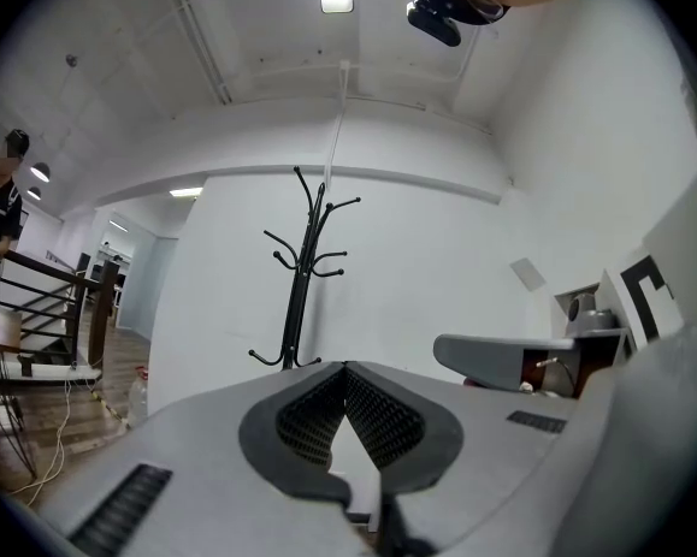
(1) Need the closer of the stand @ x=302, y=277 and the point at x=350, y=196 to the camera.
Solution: the stand @ x=302, y=277
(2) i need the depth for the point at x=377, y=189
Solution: 111.0 cm
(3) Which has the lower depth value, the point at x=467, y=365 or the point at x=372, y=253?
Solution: the point at x=467, y=365
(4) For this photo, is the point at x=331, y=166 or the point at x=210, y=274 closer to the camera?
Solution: the point at x=210, y=274
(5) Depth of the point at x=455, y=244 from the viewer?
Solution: 100.4 cm
